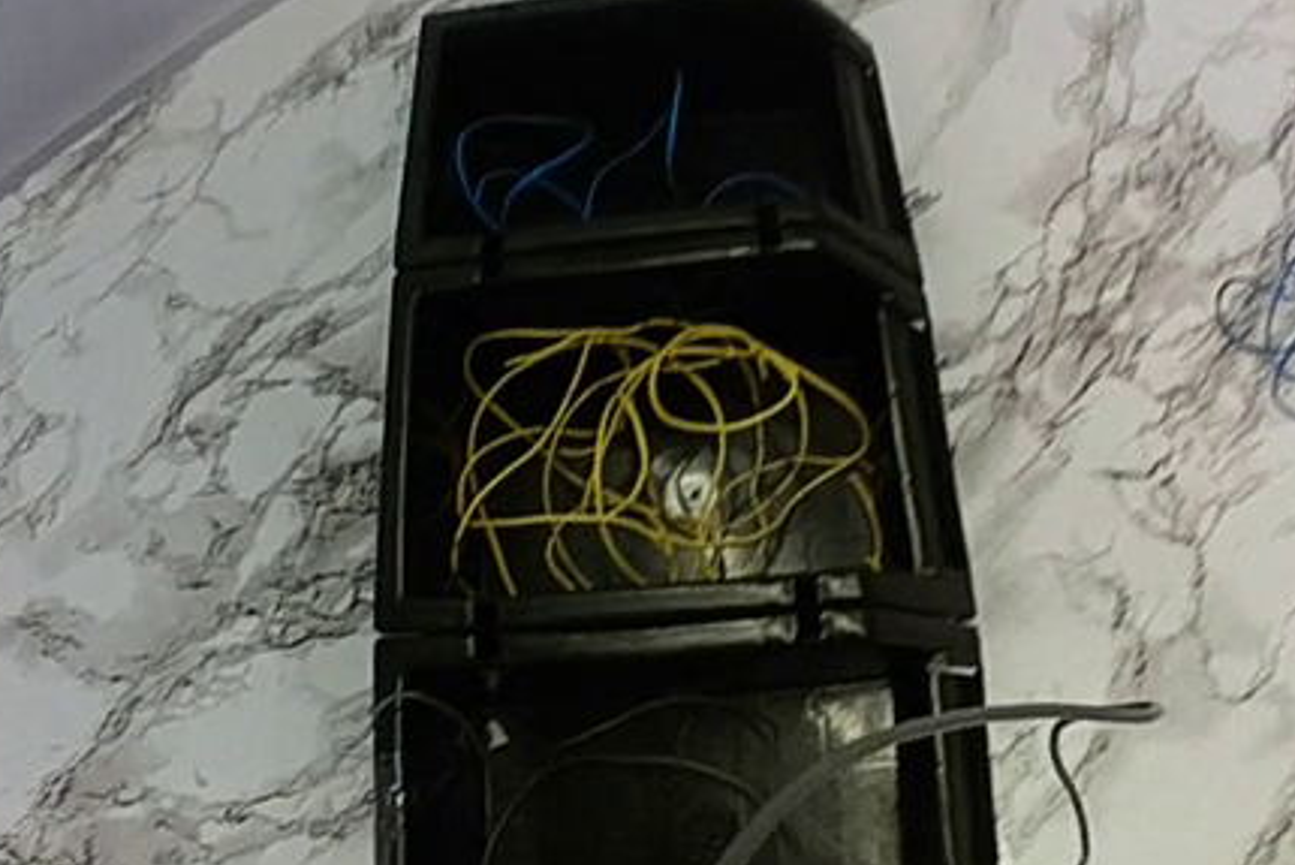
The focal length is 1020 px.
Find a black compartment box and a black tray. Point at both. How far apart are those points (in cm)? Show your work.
Black compartment box: at (531, 88), depth ≈ 40.3 cm
Black tray: at (805, 293), depth ≈ 33.4 cm
Gap in the image plane ≈ 13.8 cm
Depth gap = 40.3 − 33.4 = 6.9 cm
Total distance = √(gap in the image plane² + depth gap²) = √(13.8² + 6.9²) = 15.4 cm
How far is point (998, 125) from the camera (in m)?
0.42
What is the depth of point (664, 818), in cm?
32.4
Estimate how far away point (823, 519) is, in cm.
35.7
